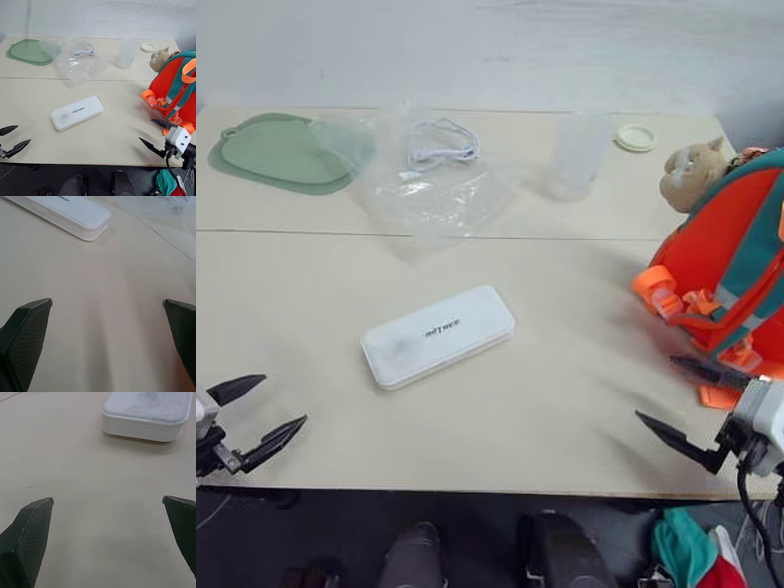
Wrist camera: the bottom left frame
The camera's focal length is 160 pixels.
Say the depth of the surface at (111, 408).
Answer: 157 mm
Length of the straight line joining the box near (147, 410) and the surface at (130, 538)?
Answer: 118 mm
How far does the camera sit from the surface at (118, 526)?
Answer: 113 mm
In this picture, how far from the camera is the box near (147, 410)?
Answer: 152 mm
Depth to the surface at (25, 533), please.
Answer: 61 mm
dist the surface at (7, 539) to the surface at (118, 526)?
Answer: 74 mm
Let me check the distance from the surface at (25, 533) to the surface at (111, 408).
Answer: 143 mm
